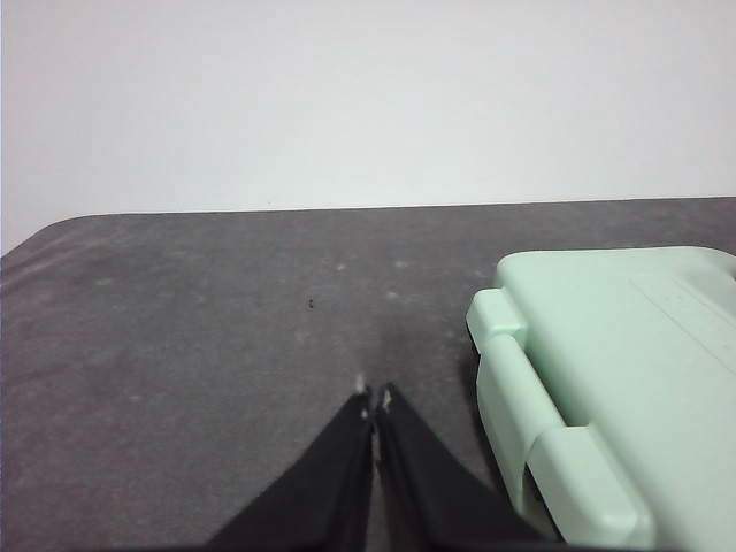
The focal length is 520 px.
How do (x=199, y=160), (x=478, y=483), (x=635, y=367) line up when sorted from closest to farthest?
(x=478, y=483) < (x=635, y=367) < (x=199, y=160)

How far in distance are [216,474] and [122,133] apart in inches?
20.66

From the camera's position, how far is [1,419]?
0.34 meters

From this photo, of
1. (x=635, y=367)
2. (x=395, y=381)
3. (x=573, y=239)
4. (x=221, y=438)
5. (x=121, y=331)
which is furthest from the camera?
(x=573, y=239)

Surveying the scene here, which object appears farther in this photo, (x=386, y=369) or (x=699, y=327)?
(x=386, y=369)

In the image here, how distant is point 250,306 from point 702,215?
0.59m

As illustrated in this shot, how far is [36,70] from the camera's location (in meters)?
0.63

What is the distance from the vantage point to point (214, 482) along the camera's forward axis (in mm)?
293

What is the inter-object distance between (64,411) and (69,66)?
46.9 cm

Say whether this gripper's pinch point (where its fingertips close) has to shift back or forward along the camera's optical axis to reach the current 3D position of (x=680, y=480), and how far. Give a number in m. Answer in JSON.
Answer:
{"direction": "forward", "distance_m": 0.056}

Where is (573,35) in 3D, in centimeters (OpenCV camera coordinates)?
(24.7, -30.4, 66.0)

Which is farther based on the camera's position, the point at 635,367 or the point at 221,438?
the point at 221,438

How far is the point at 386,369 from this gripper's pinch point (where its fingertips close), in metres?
0.27

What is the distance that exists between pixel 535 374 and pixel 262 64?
540 mm

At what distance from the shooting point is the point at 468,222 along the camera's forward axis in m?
0.68

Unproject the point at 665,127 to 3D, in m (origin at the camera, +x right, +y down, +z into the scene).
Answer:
(0.397, -0.206, 0.723)

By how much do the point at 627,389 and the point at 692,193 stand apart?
2.219ft

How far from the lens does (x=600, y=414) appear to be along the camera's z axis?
0.705 feet

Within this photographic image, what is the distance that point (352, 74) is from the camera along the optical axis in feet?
2.16

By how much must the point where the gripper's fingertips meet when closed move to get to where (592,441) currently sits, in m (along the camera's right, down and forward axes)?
(0.084, 0.035, 0.085)

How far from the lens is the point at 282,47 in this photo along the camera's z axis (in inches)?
25.16

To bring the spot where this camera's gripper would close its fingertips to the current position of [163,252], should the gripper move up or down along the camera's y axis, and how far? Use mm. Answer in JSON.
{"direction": "up", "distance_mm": 57}

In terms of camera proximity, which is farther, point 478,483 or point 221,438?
point 221,438

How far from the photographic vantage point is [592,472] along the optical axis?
0.19 metres

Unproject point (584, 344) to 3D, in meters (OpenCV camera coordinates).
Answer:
(0.101, 0.033, 0.255)

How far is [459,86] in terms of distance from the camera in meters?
0.68

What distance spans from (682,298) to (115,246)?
0.57 m
